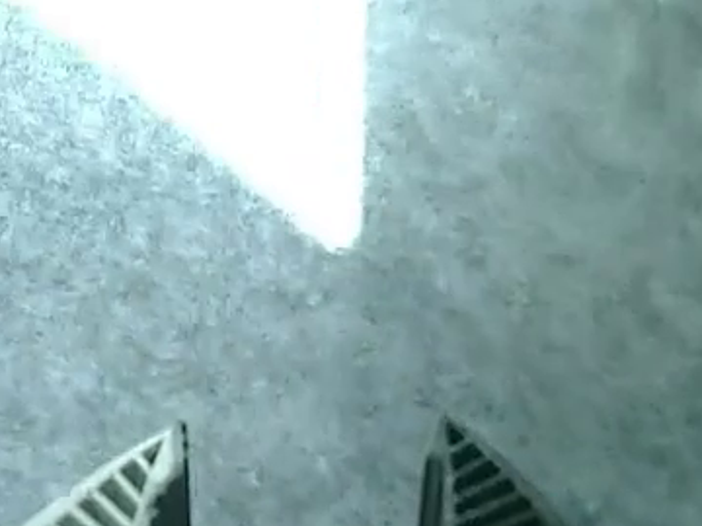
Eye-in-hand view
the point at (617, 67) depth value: 17.1cm
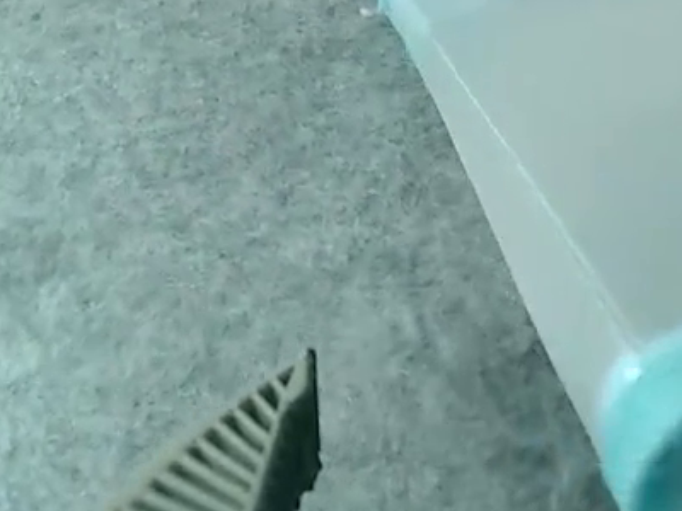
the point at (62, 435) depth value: 20.0cm
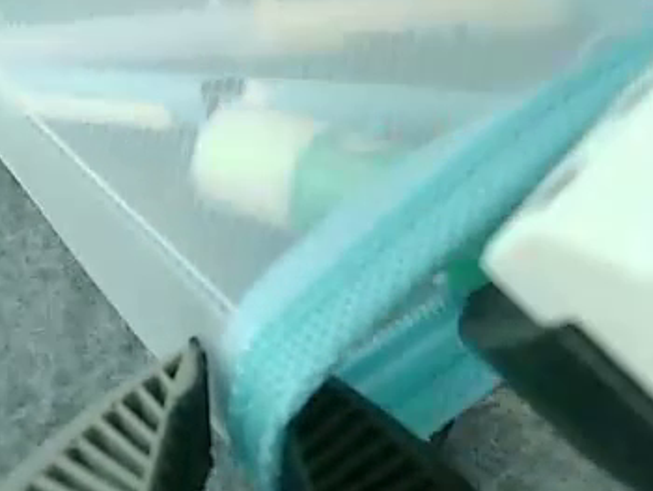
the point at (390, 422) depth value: 10.9cm
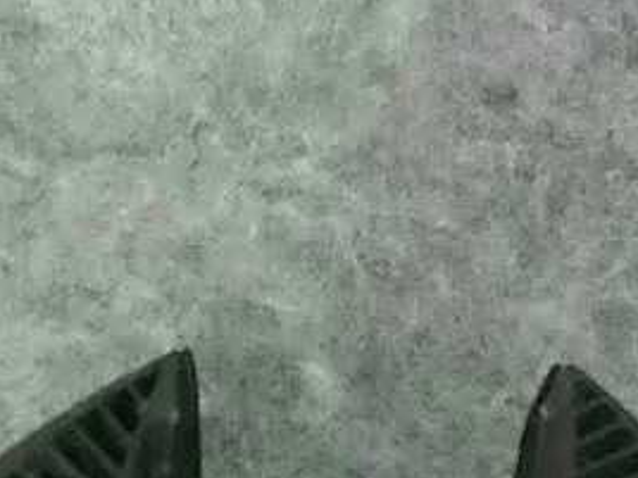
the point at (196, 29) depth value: 14.3cm
